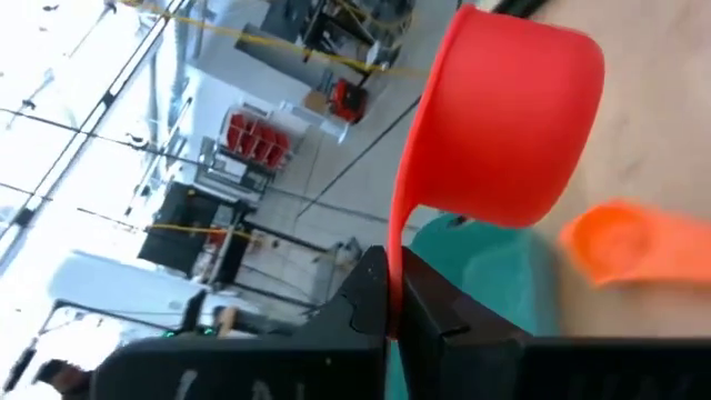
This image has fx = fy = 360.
The estimated depth of the spot at pixel <114, 278> from the camera is 11.6 feet.
The spot at pixel <76, 223> sits 11.4 feet from the camera.
Straight-line distance, the spot at pixel <392, 365> to the spot at pixel <511, 79>: 1.1 feet.
The spot at pixel <87, 279> appears at a camera distance of 11.3 feet.
From the camera's viewpoint, the farther of the spot at pixel <104, 221> and the spot at pixel <511, 79> is the spot at pixel <104, 221>.
The picture puts the spot at pixel <327, 176> at a depth of 15.5 feet.
A string stretched from the spot at pixel <104, 221> to the spot at pixel <76, 223> would measure 0.8 feet.
The distance from the camera to the spot at pixel <392, 365> is 1.2 feet.
